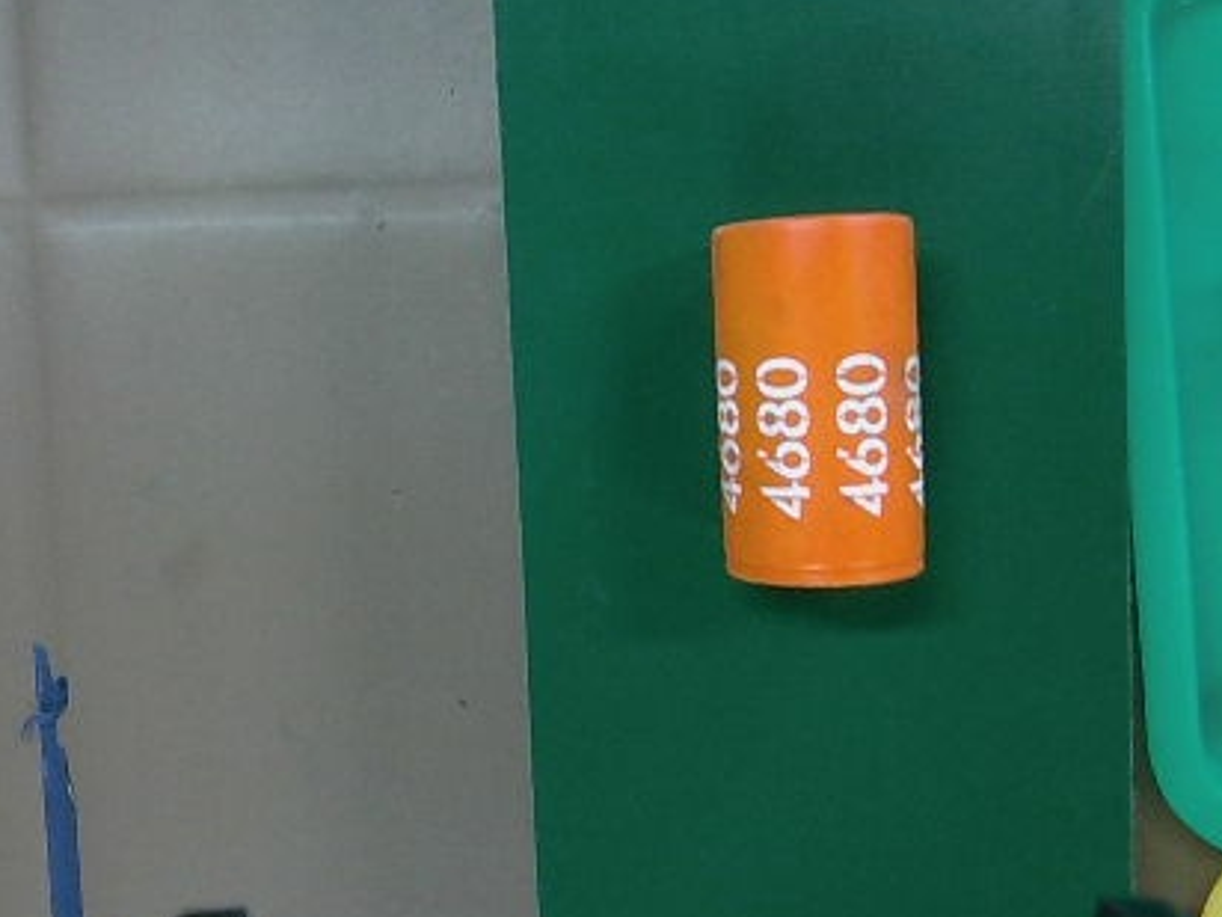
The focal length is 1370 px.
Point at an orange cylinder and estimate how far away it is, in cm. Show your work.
Pixel: (817, 321)
Edges: (810, 218), (826, 585)
Size in pixels = sqrt((826 - 810)**2 + (585 - 218)**2) = 367 px
Physical size ~ 8.4 cm
Distance = focal length * physical size / size in pixels = 1370 * 8.4 / 367 = 31.4 cm
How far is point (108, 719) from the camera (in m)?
0.43
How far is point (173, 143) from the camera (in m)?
0.41
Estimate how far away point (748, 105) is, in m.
0.33
